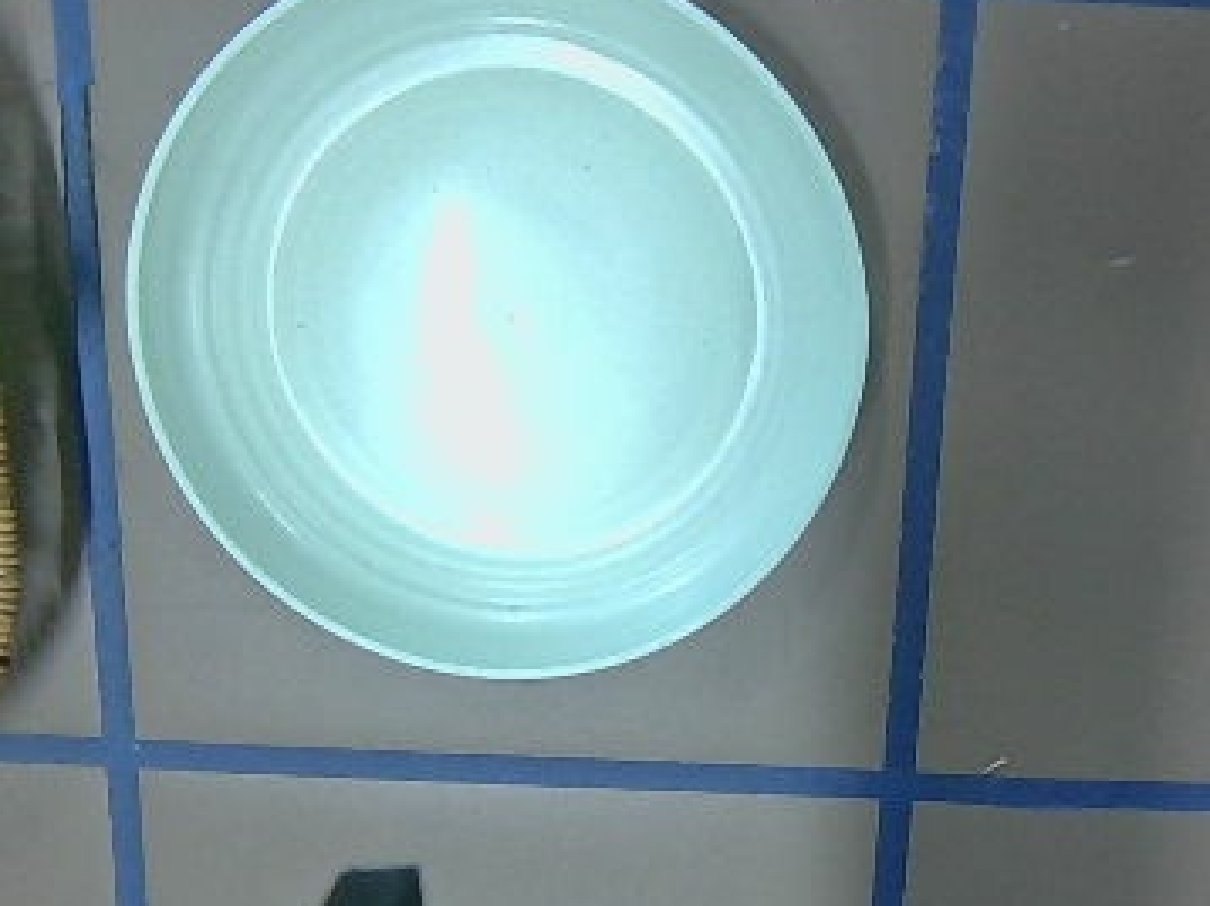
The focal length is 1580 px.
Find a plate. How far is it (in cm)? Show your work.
Pixel: (498, 299)
Opposite edges: (164, 142), (833, 476)
Size in pixels = √((833 - 164)² + (476 - 142)²) = 748 px
True size ≈ 19.6 cm
Depth = focal length · true size / size in pixels = 1580 · 19.6 / 748 = 41.4 cm
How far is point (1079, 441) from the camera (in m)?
0.46
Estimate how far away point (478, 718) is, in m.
0.48
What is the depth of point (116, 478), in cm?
45.9
